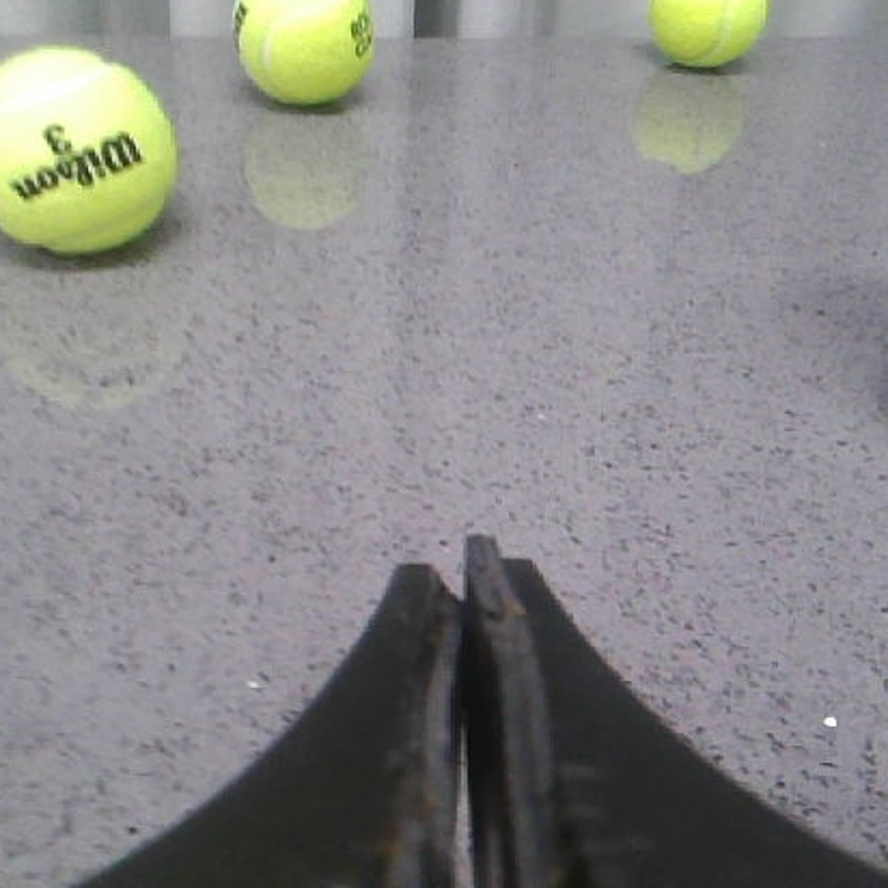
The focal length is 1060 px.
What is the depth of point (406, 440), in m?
0.291
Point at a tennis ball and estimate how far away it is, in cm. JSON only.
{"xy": [65, 139], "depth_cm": 33.3}
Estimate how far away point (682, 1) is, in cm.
57.2
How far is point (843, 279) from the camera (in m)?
0.397
